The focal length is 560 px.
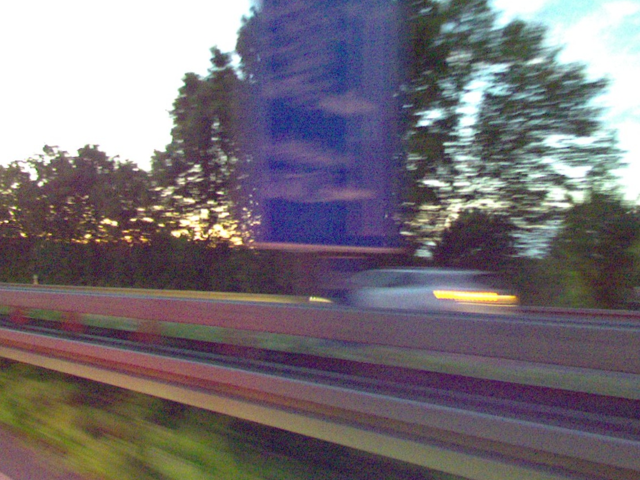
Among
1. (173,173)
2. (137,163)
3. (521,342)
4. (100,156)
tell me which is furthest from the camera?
(100,156)

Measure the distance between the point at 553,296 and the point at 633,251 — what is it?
1994 centimetres

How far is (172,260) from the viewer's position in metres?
28.3

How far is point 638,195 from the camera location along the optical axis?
24966 mm

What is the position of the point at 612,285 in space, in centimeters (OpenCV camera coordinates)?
(1349, 205, 2652)

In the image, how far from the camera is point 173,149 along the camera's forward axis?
84.8 ft

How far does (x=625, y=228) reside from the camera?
83.9 ft

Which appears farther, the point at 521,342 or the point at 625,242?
the point at 625,242

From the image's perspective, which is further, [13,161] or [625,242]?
[13,161]

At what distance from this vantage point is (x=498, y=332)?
37.2 feet

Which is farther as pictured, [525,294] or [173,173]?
[173,173]

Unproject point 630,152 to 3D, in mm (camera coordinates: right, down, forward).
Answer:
(10264, -2805, 19106)

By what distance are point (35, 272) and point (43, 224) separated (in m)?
5.55

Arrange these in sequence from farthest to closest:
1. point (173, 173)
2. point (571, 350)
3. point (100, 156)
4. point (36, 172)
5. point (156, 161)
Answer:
point (36, 172)
point (100, 156)
point (156, 161)
point (173, 173)
point (571, 350)

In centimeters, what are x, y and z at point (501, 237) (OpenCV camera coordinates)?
(633, -8, 1991)

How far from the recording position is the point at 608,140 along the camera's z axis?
1818cm

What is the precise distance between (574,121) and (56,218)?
3010 centimetres

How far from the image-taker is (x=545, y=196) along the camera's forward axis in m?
15.5

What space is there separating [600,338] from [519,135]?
241 inches

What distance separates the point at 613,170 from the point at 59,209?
99.9 feet

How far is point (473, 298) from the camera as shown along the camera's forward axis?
11.6m

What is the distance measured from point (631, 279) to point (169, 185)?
71.2ft

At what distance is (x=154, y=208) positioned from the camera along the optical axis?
88.1ft
